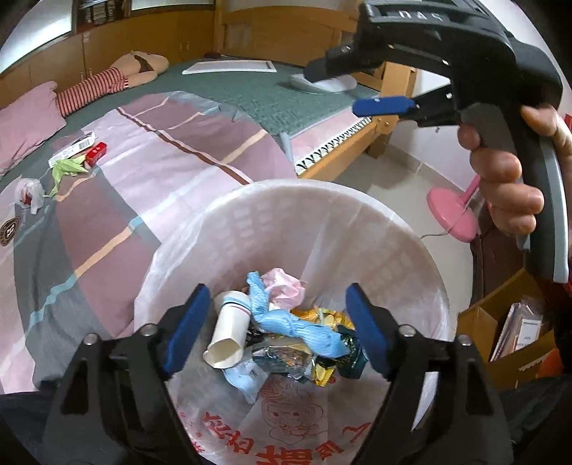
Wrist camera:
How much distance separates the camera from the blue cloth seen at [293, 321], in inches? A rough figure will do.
9 in

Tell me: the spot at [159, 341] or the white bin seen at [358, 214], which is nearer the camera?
the spot at [159, 341]

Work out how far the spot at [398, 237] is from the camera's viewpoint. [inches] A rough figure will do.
8 in

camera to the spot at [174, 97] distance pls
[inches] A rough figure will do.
21 in

